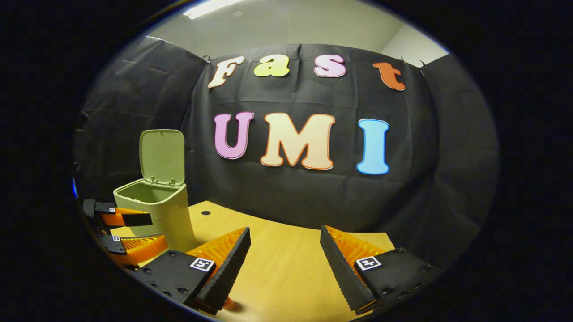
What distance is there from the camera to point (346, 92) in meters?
0.57

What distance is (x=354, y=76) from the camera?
0.55 m

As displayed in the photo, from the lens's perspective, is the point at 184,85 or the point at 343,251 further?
the point at 184,85

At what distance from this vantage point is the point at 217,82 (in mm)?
735

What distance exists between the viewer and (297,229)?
645 mm

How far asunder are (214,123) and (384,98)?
0.98 m

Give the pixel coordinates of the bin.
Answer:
[167,210]

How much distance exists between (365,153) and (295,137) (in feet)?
1.08

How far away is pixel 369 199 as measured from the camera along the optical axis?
59.2 cm

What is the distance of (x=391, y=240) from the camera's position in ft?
1.93

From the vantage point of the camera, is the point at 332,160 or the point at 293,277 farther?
the point at 332,160

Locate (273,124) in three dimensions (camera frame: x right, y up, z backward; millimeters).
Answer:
(-50, 278, -667)

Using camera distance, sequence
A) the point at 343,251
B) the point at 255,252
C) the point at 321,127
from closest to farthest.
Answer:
1. the point at 343,251
2. the point at 255,252
3. the point at 321,127

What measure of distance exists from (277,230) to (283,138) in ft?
1.57

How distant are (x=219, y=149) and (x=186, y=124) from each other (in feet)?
1.29

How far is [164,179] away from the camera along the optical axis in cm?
33.9

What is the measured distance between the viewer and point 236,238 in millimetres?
119

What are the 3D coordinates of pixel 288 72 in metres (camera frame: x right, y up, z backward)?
(0.029, 0.656, -0.643)
